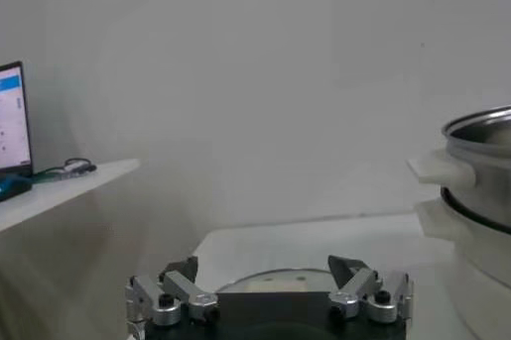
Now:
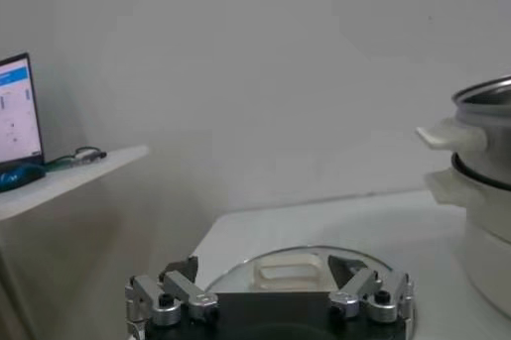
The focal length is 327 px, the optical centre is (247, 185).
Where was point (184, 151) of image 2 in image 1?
[175, 165]
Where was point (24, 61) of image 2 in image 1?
[17, 70]
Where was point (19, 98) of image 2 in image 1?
[10, 106]
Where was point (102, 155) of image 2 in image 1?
[92, 168]
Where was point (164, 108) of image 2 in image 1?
[157, 121]
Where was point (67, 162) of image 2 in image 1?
[56, 174]
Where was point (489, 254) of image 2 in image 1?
[476, 289]
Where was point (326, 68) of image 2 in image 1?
[320, 89]
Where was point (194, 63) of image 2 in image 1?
[189, 79]
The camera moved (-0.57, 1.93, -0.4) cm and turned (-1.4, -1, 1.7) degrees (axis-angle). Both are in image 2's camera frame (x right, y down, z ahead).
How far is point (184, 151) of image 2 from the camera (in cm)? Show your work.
Match in image 1: (175, 165)
Lens distortion: small
With the camera's turn undone = (175, 165) rotated by (1.4, 1, -1.7) degrees = (180, 159)
Shift in y = 159 - 151 = 8 px, too small to triangulate
Depth ≈ 77.7 cm
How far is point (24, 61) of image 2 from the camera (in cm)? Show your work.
Match in image 1: (17, 70)
Lens distortion: small
With the camera's turn undone = (17, 70) rotated by (1.4, 1, -1.7) degrees = (20, 69)
Shift in y = 69 - 61 = 8 px, too small to triangulate
Depth ≈ 73.1 cm
